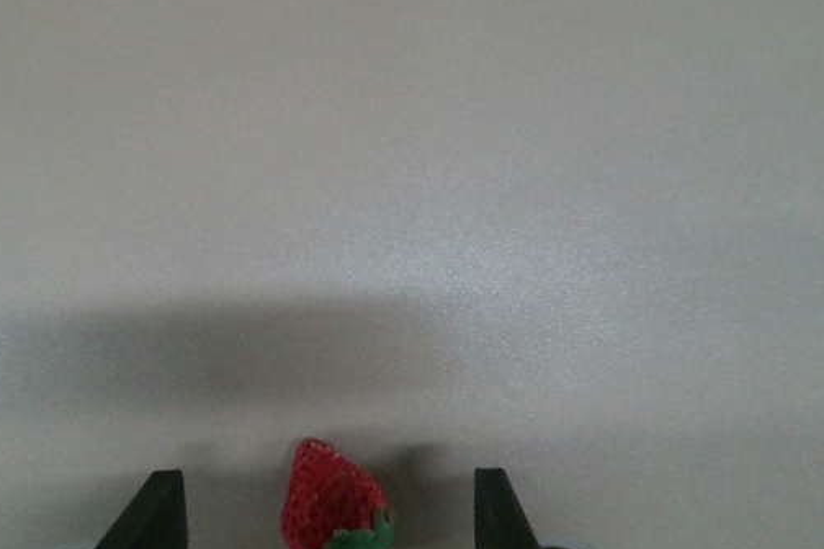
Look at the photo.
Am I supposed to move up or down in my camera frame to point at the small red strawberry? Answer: down
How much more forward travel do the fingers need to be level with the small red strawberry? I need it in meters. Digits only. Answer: 0.006
